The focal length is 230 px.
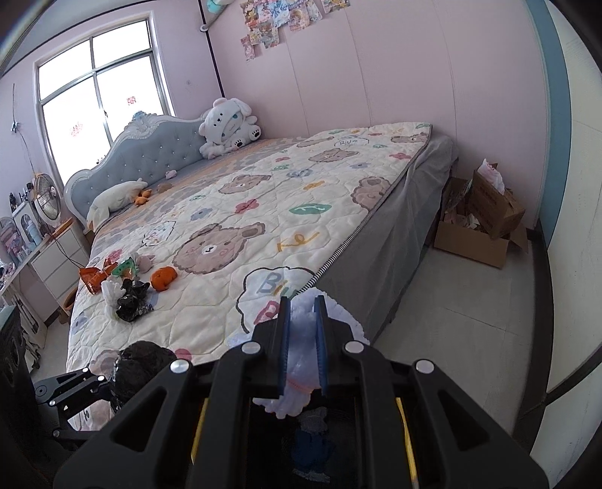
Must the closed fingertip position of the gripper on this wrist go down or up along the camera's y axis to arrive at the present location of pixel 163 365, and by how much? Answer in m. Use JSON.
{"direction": "down", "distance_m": 0.054}

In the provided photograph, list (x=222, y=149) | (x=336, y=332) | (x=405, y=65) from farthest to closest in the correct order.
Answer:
(x=222, y=149)
(x=405, y=65)
(x=336, y=332)

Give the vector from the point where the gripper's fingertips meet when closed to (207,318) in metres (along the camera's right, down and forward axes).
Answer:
(-0.151, 0.081, 0.202)

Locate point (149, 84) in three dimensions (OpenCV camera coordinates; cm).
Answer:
(-172.2, -180.9, 169.6)

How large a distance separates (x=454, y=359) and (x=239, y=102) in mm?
2537

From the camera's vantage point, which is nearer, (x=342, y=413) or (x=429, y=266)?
(x=342, y=413)

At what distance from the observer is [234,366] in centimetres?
6.5

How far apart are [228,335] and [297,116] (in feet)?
6.420

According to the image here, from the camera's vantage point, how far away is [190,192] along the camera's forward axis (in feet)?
3.841

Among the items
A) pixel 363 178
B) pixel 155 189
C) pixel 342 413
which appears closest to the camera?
pixel 342 413

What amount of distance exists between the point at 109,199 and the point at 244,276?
6.132 ft

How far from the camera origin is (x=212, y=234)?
1.878ft

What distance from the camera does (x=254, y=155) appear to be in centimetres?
160.0

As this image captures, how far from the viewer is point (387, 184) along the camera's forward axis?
0.603 m

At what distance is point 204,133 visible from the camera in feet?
6.689

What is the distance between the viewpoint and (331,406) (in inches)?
15.58

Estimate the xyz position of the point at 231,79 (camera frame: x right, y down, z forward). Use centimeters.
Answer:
(-79.1, -184.6, 202.0)

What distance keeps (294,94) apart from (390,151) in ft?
4.215

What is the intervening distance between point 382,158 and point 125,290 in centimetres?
90.3

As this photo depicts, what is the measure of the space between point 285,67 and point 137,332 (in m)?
2.076

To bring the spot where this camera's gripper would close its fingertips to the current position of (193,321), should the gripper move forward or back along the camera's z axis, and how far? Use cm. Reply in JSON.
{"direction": "forward", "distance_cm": 19.9}

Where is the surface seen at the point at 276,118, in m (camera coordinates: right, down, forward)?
(-0.251, -1.204, 1.977)

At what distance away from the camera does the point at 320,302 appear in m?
0.119

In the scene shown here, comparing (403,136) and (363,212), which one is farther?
(403,136)

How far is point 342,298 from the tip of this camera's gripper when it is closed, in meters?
0.315

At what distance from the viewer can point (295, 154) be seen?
120.1 cm

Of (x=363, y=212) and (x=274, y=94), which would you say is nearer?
(x=363, y=212)
